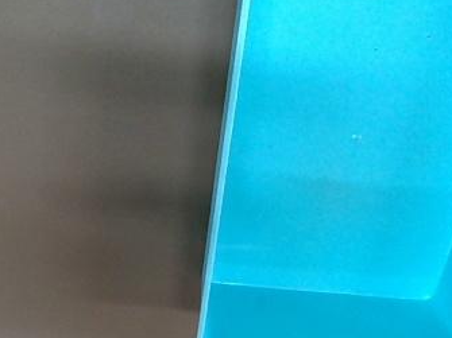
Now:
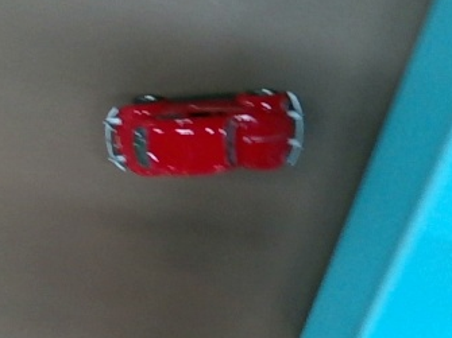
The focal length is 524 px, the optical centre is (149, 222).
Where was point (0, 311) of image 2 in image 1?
out of view
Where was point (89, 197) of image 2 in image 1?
[29, 178]
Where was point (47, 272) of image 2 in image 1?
[6, 243]
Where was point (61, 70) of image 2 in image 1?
out of view
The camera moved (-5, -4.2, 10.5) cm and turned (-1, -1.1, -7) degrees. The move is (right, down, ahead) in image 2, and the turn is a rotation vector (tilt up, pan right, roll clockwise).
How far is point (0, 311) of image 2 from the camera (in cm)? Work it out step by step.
Match in image 1: out of view, so can't triangulate
Estimated depth ~ 40.7 cm
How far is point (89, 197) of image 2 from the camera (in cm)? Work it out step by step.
Match in image 1: (29, 178)
Lens distortion: small
With the camera's turn undone = (29, 178) rotated by (1, 1.1, 7) degrees = (46, 155)
Shift in x = 46 - 89 = -43 px
Pixels from centre = 46 - 149 = -103 px
Depth = (focal length * move right - pixels from centre * move ahead) / shift = (524 * (-5) - (-103) * 10.5) / (-43) = (-2620 - (-1081.5)) / (-43) = -1538.5 / (-43) = 35.8 cm
